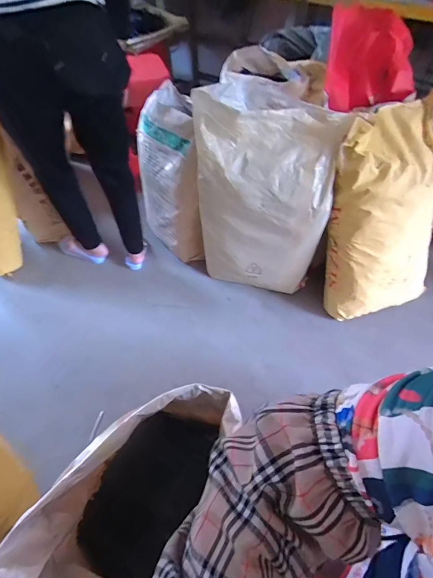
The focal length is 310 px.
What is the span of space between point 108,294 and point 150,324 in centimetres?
22.6

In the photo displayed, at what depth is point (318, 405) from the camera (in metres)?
0.235

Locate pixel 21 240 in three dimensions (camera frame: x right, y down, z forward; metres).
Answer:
(-0.874, -0.216, 1.397)

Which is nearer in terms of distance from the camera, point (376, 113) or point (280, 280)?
point (376, 113)

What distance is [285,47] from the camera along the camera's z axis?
1.470m

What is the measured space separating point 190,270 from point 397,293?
822 millimetres

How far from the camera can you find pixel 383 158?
0.951m

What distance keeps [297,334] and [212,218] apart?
1.831 ft

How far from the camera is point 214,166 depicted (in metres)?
0.980

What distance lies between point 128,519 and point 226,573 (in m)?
0.578

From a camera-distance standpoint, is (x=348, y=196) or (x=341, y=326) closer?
(x=348, y=196)

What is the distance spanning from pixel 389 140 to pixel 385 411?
1.007m

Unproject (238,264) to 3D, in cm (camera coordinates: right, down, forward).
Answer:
(8.8, -9.6, 123.8)

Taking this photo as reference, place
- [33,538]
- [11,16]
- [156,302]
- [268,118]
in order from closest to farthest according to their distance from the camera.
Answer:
[33,538], [11,16], [268,118], [156,302]

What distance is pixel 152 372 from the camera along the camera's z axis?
1255mm

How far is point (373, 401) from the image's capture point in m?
0.201

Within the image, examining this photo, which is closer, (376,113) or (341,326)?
(376,113)

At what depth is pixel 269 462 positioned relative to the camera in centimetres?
21.9

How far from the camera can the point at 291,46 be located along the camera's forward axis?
57.88 inches

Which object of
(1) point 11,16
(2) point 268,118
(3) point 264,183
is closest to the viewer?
(1) point 11,16

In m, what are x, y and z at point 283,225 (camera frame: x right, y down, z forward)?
(0.223, -0.212, 1.055)

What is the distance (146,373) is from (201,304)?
35.8cm

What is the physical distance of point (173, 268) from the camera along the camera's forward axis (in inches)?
54.86
